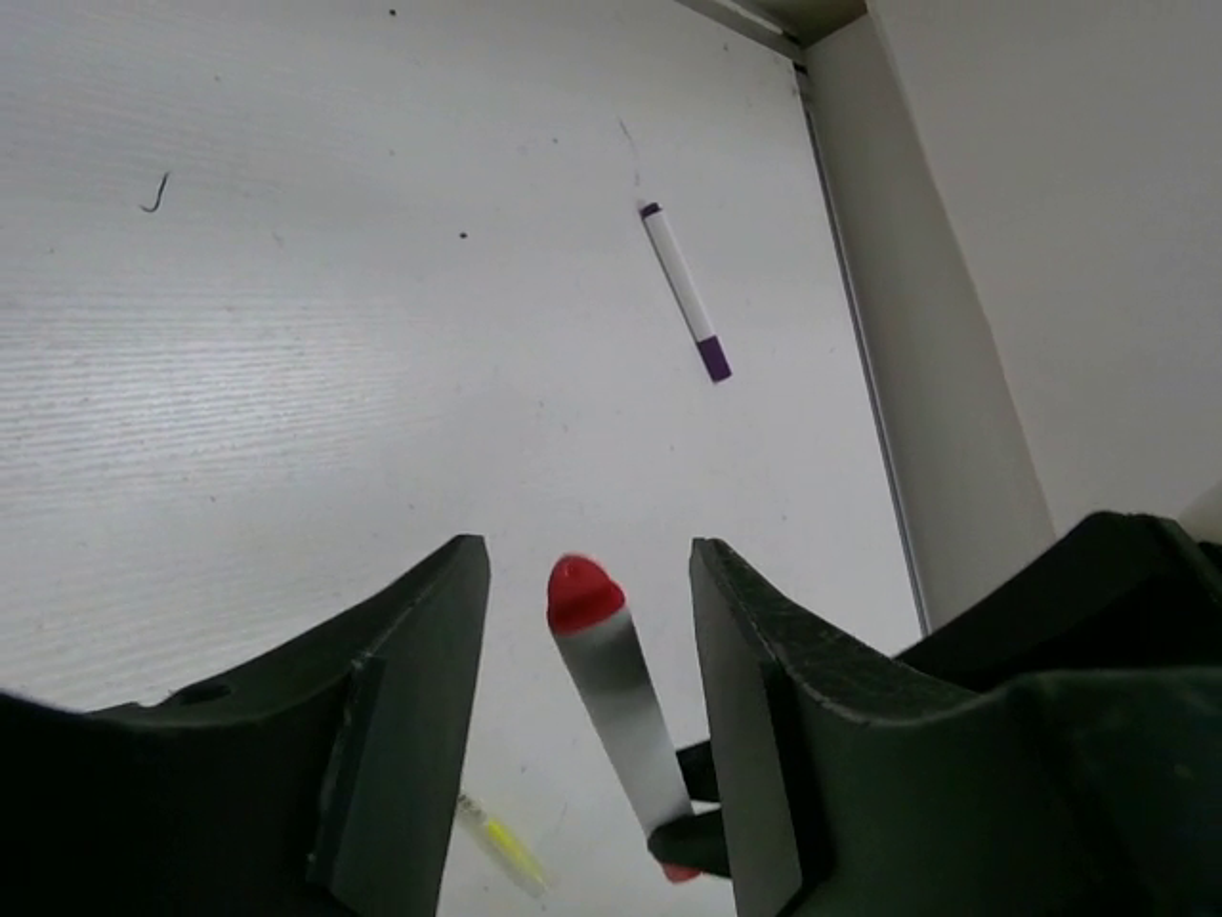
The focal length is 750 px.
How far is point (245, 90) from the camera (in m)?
0.304
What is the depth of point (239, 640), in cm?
26.9
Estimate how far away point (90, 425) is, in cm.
24.7
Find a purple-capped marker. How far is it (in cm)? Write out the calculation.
Position in the image: (676, 272)
Opposite edges: (648, 204), (722, 378)
Span in pixels = sqrt((722 - 648)**2 + (378 - 204)**2) = 189 px
Physical span ~ 12.2 cm
Depth = focal length * physical span / span in pixels = 750 * 12.2 / 189 = 48.4 cm
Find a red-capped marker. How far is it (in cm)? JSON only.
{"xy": [587, 610], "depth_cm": 11.9}
